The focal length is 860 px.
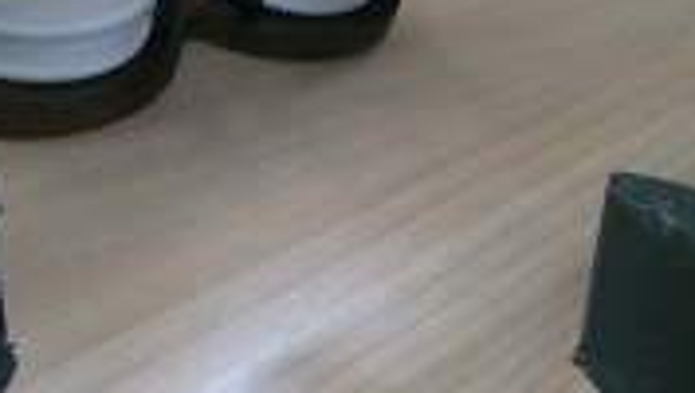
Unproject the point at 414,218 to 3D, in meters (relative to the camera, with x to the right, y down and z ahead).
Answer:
(0.019, 0.007, 0.261)

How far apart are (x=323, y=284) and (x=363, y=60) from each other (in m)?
0.110

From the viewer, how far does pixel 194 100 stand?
0.265m

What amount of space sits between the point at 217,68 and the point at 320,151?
0.149 ft

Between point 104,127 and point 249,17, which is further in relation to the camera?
point 249,17

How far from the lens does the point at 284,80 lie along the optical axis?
28.6 centimetres

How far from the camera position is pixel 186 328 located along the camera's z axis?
0.670 ft

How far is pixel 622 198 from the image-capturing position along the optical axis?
0.344ft

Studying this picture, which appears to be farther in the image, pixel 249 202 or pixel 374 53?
pixel 374 53

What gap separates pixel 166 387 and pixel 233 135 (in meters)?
0.093

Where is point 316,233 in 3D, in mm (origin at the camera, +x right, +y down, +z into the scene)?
(-10, 11, 241)

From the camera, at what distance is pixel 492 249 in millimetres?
262

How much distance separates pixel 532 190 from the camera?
0.948 ft

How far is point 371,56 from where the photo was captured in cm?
31.3

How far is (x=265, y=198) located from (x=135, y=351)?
6.7 cm

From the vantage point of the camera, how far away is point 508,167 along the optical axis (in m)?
0.294

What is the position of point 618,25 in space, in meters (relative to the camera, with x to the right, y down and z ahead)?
(0.117, -0.074, 0.395)

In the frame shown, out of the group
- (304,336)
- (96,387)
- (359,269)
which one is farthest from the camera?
(359,269)

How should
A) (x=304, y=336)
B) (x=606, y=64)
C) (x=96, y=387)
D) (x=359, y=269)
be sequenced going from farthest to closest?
(x=606, y=64) > (x=359, y=269) > (x=304, y=336) > (x=96, y=387)

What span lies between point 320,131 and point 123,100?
0.209ft

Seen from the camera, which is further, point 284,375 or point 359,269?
point 359,269

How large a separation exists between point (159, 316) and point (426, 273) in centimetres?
8.0

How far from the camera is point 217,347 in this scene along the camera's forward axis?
0.203 m
